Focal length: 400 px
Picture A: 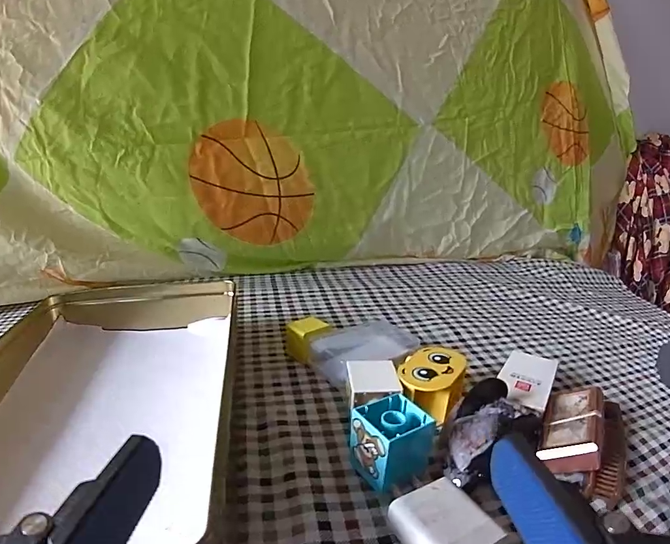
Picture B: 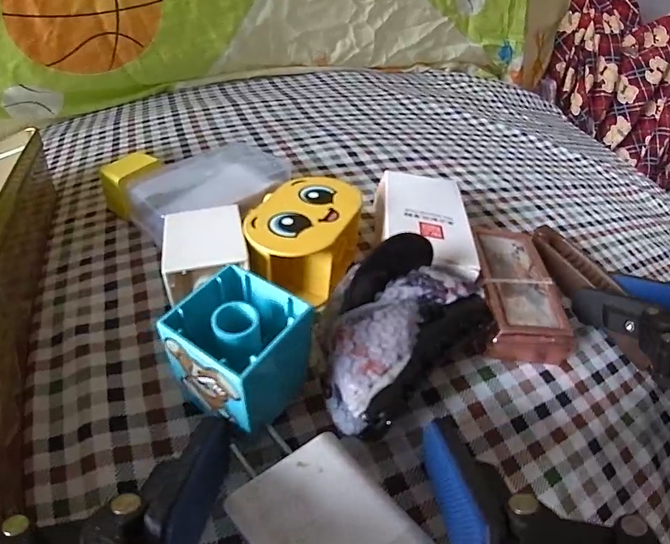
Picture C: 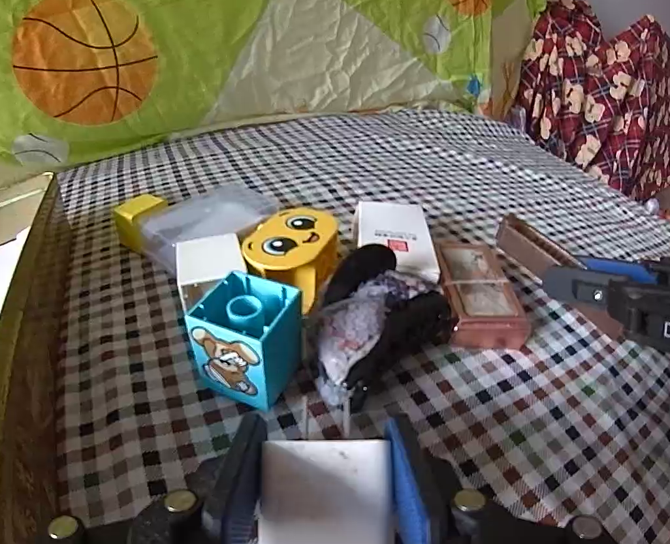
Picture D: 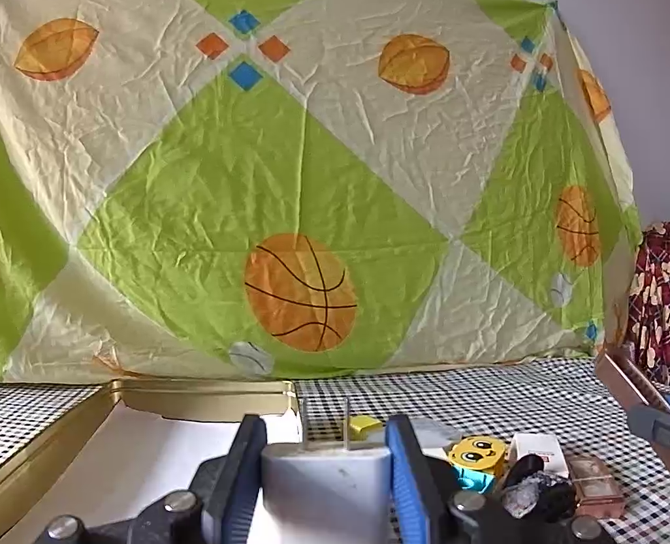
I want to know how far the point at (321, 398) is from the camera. 19.0 in
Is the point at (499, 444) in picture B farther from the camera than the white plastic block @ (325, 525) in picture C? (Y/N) Y
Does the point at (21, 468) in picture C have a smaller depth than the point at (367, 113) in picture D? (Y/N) Y
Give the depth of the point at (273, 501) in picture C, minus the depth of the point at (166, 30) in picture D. -15.0 in
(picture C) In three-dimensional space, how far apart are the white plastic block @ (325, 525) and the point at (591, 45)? 39.8 in
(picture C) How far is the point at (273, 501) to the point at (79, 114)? 16.3 in
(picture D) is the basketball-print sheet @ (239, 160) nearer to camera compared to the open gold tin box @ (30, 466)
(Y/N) N
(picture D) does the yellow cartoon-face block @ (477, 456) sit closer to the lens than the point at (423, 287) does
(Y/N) Y
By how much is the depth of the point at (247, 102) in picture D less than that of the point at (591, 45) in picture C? 5.9 in
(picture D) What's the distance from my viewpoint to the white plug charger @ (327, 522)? 3.6 in
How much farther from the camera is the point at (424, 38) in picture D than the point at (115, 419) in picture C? 18.1 in
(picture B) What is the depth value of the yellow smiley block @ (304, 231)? 6.0 in
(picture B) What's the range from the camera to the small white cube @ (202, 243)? 5.6 in
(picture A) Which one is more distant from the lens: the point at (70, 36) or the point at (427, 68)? the point at (427, 68)
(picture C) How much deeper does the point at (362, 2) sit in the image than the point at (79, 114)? 4.4 in
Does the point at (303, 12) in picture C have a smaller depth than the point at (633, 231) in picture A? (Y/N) Y
